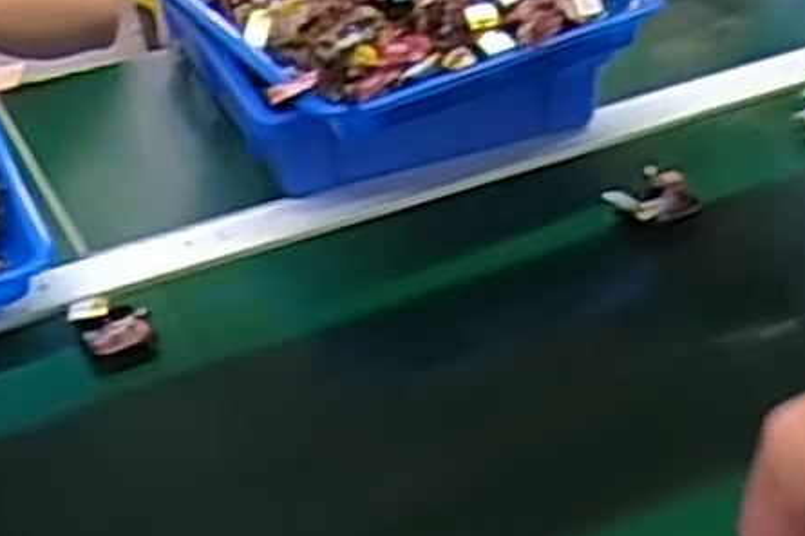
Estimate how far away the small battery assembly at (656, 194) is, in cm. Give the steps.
Edge pixels: (599, 196), (696, 196)
Real size ≈ 5.9 cm
Apparent size = 696 - 599 = 97 px
Focal length ≈ 1290 px
Depth = focal length * real size / apparent size = 1290 * 5.9 / 97 = 78.5 cm
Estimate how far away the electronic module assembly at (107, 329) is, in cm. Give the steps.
Edge pixels: (68, 323), (153, 323)
Real size ≈ 4.8 cm
Apparent size = 153 - 68 = 85 px
Depth = focal length * real size / apparent size = 1290 * 4.8 / 85 = 72.8 cm
